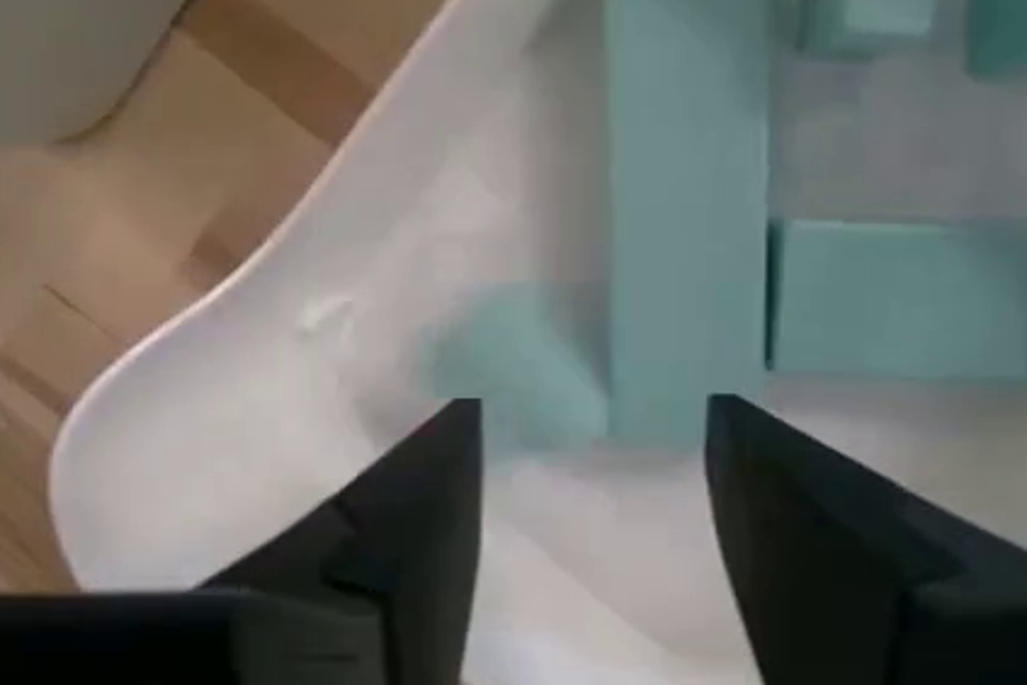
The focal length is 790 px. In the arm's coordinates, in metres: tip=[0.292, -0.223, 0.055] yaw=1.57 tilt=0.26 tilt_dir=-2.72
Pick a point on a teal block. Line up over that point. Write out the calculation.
Teal block: pixel (918, 302)
Spot straight below the gripper: (606, 361)
Gap right in the picture ≈ 0.058 m
Gap up in the picture ≈ 0.012 m
Picture right, in the arm's axes = (cos(yaw), sin(yaw)) = (cos(1.57), sin(1.57)) = (0.001, 1.000)
Picture up, in the arm's axes = (-sin(yaw), cos(yaw)) = (-1.000, 0.001)
Move = gap right · picture right + gap up · picture up = 0.058 · (0.001, 1.000) + 0.012 · (-1.000, 0.001) = (-0.012, 0.058) m
New position = tip + move = (0.292, -0.223) + (-0.012, 0.058) = (0.280, -0.165) m
Distance to move = √((-0.012)² + 0.058²) = 0.059 m
Lined up before moving (within 0.02 m)? 0.059 ≥ 0.02, so no
